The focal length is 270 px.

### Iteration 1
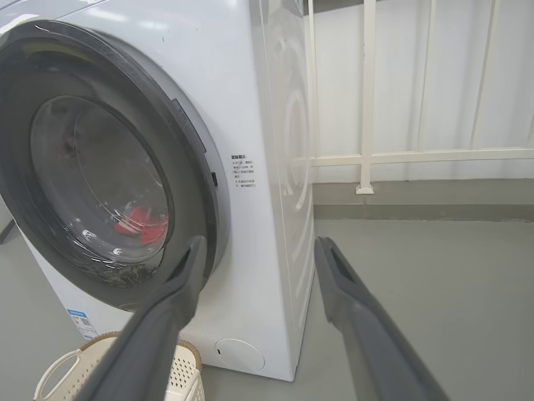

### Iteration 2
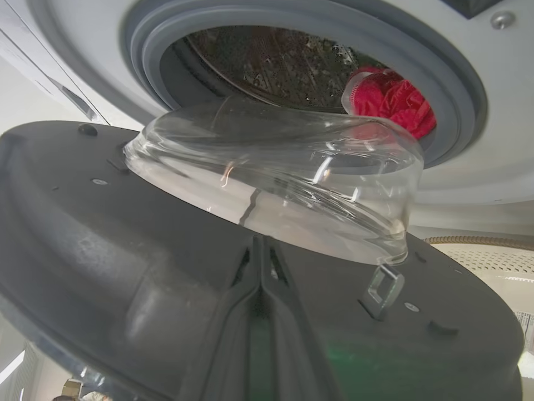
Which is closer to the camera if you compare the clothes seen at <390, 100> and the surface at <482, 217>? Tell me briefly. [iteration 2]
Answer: Closer: the clothes seen at <390, 100>
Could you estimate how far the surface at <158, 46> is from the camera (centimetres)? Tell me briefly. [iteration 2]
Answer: 18.9 centimetres or so.
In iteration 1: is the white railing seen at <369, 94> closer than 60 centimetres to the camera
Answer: nope
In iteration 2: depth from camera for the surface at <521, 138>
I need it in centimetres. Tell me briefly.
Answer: Approximately 21.0 centimetres.
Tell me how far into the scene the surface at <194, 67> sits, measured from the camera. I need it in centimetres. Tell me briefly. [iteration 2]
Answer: 33.8 centimetres or so.
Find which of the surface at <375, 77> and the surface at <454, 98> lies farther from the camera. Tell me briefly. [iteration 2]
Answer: Looks like the surface at <375, 77>.
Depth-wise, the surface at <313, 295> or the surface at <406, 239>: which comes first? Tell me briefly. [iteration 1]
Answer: The surface at <313, 295> is the nearer one.
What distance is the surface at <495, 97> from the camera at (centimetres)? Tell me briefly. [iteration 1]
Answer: The surface at <495, 97> sits about 94.0 centimetres away.
